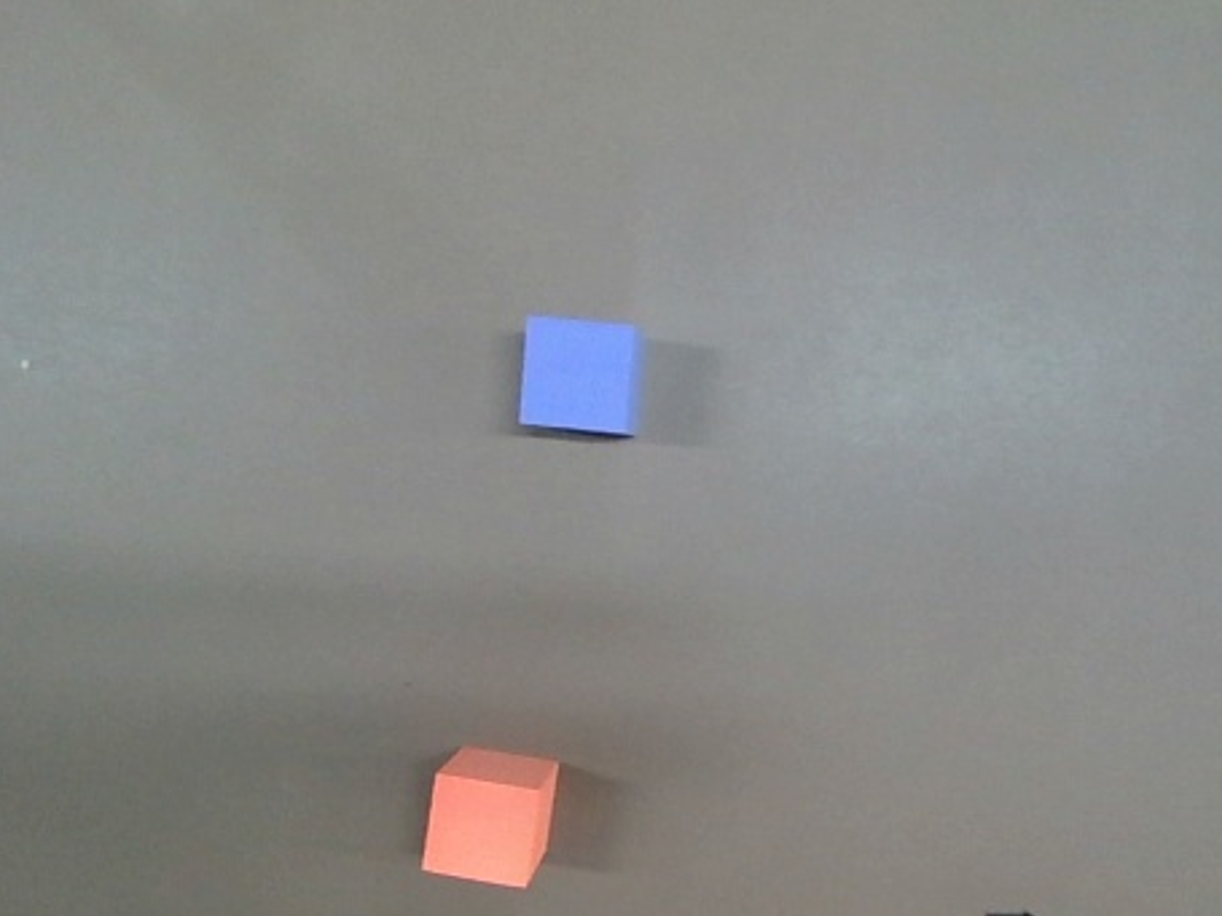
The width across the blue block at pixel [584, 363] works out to six centimetres.
